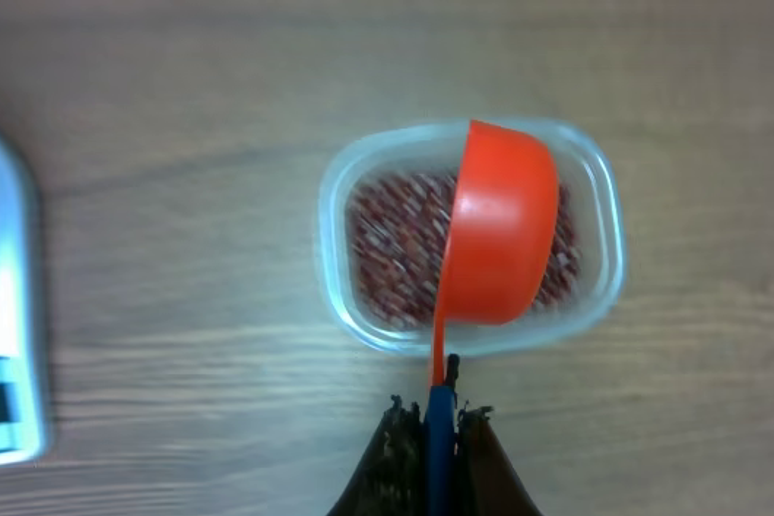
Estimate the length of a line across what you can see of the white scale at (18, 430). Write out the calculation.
Actual span ≈ 17.6 cm
Opposite edges: (17, 161), (17, 461)
Span in the image = 461 - 161 = 300 px
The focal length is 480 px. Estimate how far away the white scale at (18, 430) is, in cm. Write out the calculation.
Distance from the camera = focal length × actual span / span in the image = 480 × 17.6 / 300 = 28.2 cm
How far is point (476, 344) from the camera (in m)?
0.247
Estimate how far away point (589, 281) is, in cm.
28.2
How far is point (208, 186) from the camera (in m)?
0.308
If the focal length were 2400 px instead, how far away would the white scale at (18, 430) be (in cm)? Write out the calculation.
Distance from the camera = focal length × actual span / span in the image = 2400 × 17.6 / 300 = 140.8 cm
